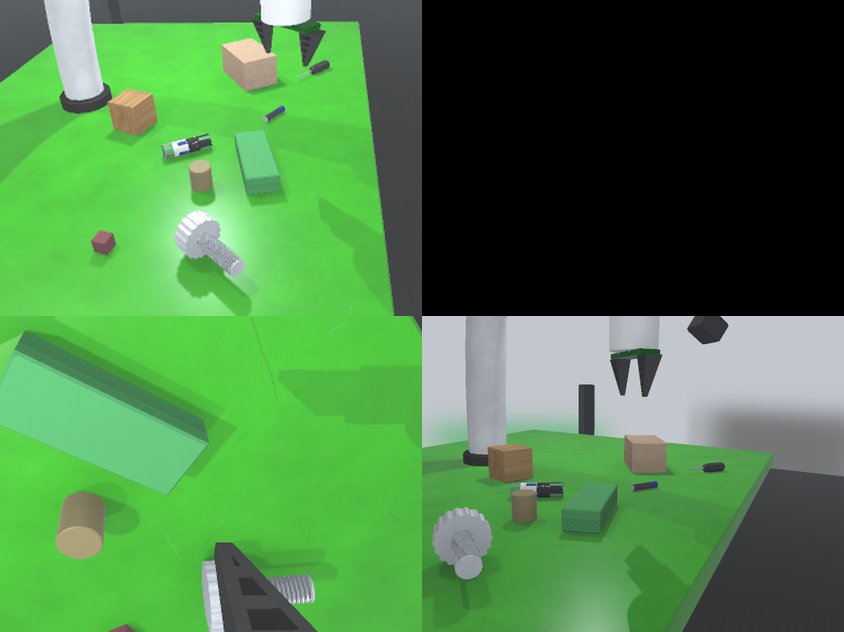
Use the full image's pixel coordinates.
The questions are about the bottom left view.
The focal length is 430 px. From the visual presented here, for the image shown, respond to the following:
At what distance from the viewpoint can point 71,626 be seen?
36.7 centimetres

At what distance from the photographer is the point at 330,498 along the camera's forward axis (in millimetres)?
313

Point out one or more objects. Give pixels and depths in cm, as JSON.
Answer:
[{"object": "block", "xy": [95, 415], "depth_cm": 21.1}, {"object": "cylinder", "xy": [81, 525], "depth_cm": 25.3}, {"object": "bolt", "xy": [287, 585], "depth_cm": 32.5}]

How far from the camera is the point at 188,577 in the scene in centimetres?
34.7

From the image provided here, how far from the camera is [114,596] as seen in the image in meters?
0.350

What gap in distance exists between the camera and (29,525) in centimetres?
28.8

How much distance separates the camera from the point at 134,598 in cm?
35.4

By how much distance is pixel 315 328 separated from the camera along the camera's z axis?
0.229 metres

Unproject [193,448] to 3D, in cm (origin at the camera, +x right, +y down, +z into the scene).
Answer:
(-1.0, -1.4, 23.4)

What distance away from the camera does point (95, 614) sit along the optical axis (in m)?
0.361
